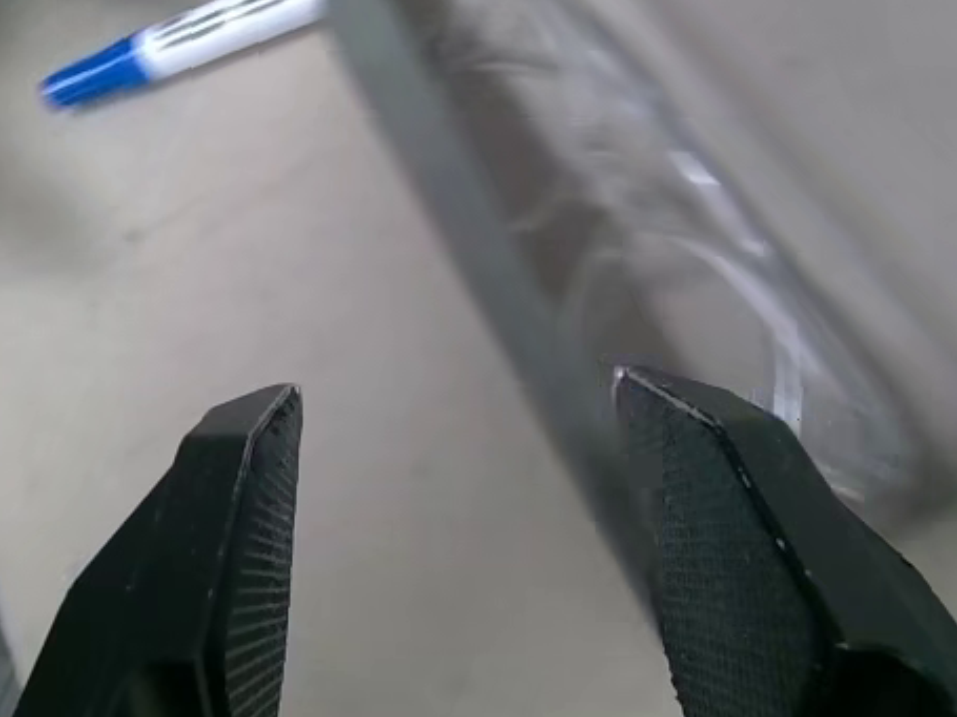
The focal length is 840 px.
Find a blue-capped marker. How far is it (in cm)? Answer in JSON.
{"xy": [282, 5], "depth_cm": 20.4}
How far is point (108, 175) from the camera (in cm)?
22.3
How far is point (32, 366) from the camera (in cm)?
21.0
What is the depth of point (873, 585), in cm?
6.2
